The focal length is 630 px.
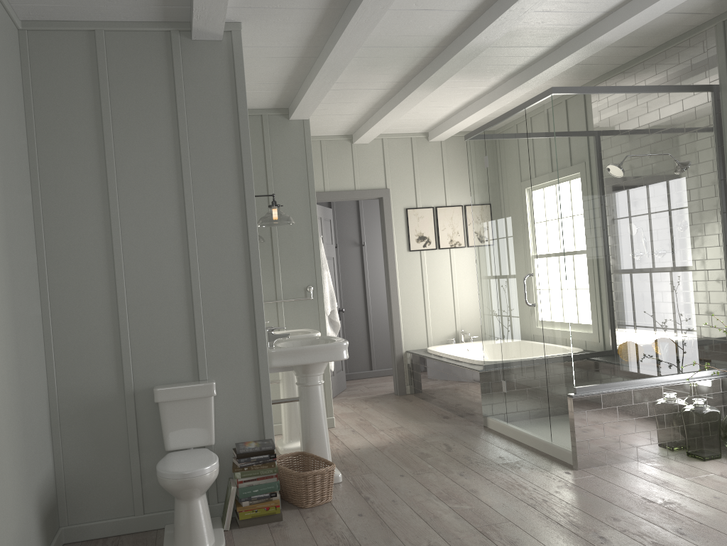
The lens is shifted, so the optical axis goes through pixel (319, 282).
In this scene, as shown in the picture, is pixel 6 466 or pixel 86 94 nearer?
pixel 6 466

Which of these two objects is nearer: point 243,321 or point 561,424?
point 243,321

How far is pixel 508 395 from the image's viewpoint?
15.5 feet

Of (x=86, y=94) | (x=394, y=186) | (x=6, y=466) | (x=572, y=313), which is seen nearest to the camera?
(x=6, y=466)

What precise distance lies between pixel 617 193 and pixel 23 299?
3.50 metres

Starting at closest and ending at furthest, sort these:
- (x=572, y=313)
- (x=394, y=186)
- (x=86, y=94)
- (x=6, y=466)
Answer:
(x=6, y=466), (x=86, y=94), (x=572, y=313), (x=394, y=186)

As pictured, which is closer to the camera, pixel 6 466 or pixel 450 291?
pixel 6 466

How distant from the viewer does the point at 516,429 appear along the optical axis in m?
4.61

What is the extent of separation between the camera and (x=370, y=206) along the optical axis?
8001 millimetres

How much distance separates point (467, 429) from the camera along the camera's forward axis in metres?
5.02

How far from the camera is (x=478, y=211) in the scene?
4961 mm

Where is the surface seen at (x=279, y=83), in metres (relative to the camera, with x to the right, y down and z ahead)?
(-0.30, -1.50, 4.72)

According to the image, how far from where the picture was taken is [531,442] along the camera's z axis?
4.42 meters

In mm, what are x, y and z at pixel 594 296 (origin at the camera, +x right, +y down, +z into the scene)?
(1724, 83, 3935)

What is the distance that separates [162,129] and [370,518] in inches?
94.3

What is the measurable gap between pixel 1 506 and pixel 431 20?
336cm

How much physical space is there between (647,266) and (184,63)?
311 centimetres

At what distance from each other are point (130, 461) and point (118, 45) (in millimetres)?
2266

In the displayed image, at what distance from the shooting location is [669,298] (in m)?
4.05

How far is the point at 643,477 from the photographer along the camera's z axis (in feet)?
11.9

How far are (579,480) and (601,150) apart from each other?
2.02m

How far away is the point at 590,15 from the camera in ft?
12.7

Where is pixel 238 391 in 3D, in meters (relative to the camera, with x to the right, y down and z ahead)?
(-0.46, 0.61, 3.55)
